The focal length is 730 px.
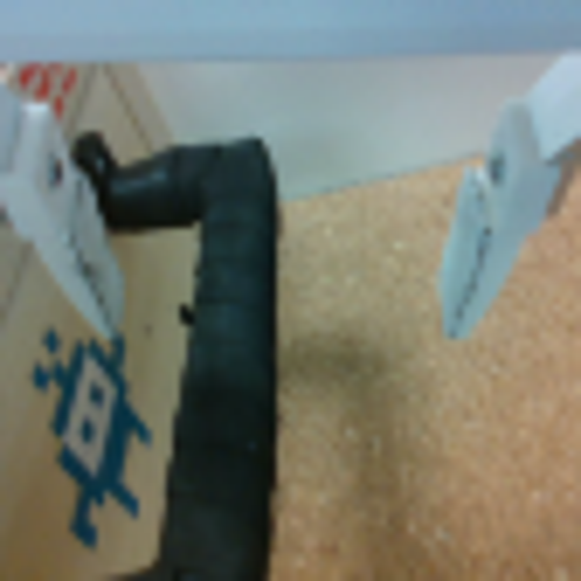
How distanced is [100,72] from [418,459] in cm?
24.5

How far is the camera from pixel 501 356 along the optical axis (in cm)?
38.2

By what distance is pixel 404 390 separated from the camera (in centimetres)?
38.4

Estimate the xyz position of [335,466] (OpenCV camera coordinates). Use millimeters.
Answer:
(19, 88, 365)

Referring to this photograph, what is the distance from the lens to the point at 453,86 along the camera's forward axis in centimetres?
49.3

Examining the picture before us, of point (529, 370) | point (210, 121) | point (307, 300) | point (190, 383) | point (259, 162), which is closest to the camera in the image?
point (190, 383)

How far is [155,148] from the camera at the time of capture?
0.412 m

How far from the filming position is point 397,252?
45.6cm

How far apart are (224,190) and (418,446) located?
0.540 feet

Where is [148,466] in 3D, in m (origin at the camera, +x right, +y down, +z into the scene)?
(-0.064, 0.075, 0.312)

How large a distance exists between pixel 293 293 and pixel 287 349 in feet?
0.143

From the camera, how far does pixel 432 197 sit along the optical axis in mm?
482

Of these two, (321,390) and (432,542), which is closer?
(432,542)

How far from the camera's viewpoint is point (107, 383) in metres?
0.292

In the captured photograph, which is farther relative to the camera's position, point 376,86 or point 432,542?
point 376,86

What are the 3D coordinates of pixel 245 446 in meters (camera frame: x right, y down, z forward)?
(-0.014, 0.043, 0.200)

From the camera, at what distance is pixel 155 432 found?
325mm

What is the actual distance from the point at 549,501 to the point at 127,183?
0.755 feet

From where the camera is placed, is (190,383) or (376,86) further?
(376,86)

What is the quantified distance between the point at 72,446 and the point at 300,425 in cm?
15.4

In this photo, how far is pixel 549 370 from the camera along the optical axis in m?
0.368

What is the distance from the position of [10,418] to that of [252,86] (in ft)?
1.010

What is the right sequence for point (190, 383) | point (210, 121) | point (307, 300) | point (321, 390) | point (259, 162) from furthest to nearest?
point (210, 121) → point (307, 300) → point (321, 390) → point (259, 162) → point (190, 383)
